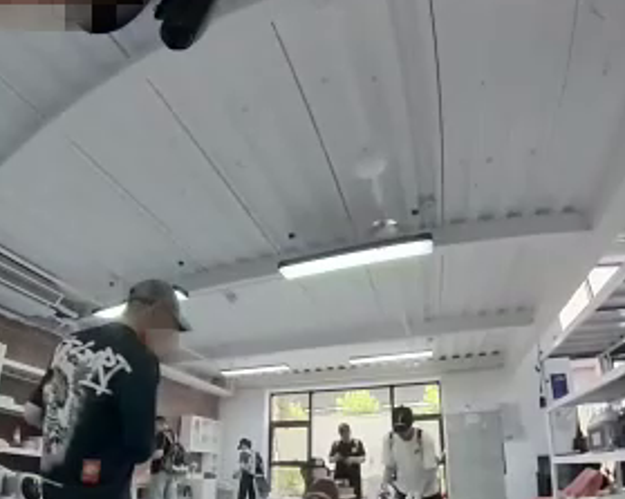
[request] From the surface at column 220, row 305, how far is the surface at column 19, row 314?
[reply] 8.5 ft
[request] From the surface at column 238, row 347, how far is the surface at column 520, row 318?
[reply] 13.6 ft
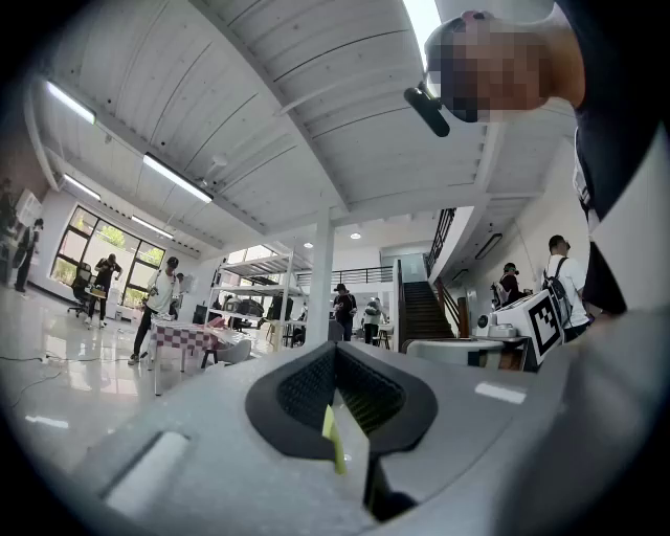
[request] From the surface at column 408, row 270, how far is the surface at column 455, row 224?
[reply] 17.1 ft
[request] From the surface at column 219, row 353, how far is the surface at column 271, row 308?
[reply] 2.5 ft
